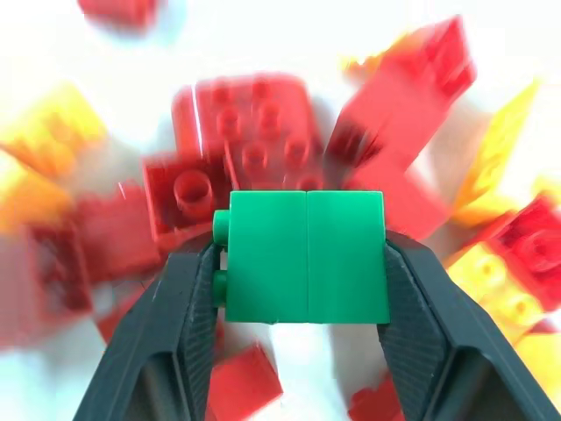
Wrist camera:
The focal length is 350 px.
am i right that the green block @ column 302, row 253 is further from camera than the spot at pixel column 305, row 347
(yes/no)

No

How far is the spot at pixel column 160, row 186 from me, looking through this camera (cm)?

11.2 cm

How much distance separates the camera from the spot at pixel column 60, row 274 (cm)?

10.3 cm

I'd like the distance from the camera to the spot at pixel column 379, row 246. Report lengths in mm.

87 mm

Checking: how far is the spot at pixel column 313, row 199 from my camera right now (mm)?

91 mm

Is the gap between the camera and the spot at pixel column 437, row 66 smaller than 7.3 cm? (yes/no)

No

